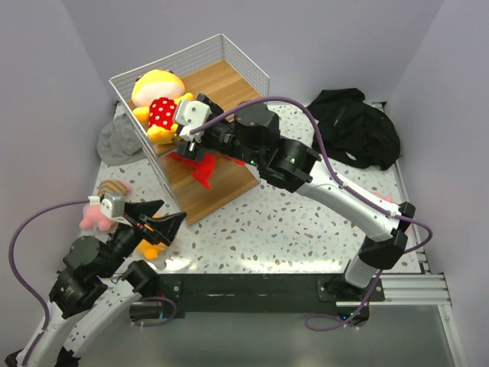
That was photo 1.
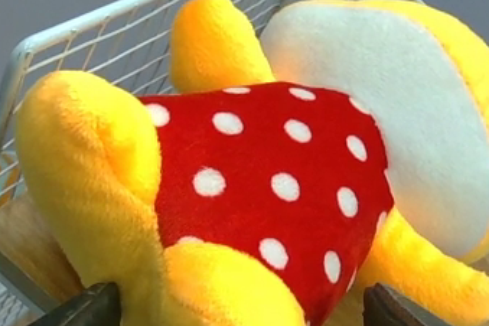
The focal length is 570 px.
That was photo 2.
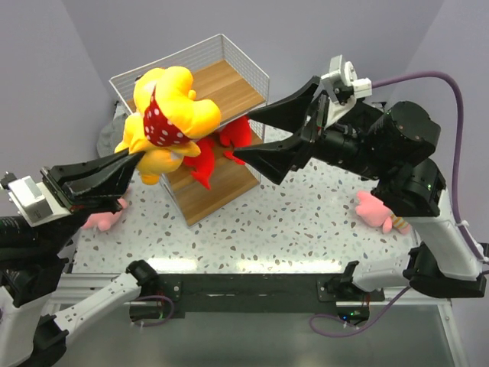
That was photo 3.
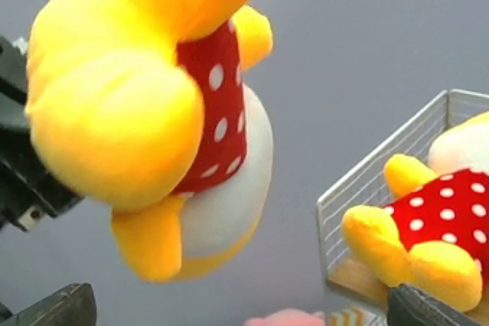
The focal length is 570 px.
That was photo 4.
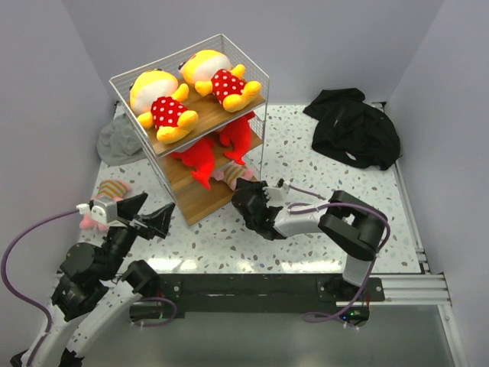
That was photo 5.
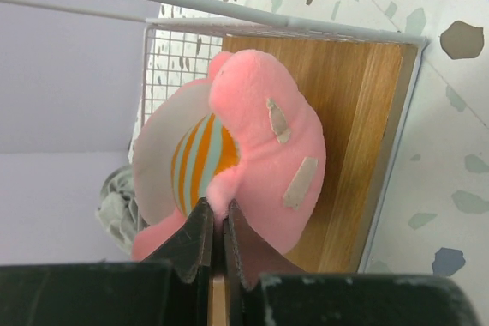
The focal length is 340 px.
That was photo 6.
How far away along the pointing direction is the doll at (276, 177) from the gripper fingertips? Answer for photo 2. Around 2.1 cm.
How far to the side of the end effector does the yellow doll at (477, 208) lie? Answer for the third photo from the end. Right by 14.9 cm.
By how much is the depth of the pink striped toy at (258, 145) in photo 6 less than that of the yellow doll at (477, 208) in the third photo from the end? 21.8 cm.
